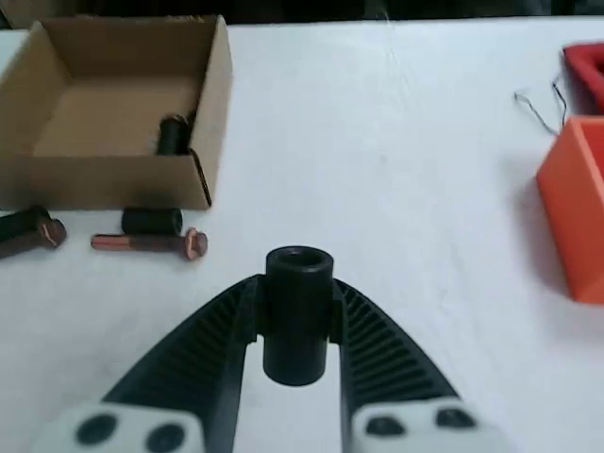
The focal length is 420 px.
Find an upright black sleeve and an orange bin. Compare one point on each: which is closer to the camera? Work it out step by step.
Upright black sleeve: at (297, 322), depth ≈ 12.8 cm
Orange bin: at (576, 217), depth ≈ 25.3 cm
Compare the depths: 12.8 < 25.3
Closer: upright black sleeve
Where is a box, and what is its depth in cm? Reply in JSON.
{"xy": [212, 105], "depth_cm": 29.6}
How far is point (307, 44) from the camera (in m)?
0.404
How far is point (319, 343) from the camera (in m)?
0.133
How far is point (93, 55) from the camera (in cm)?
36.6
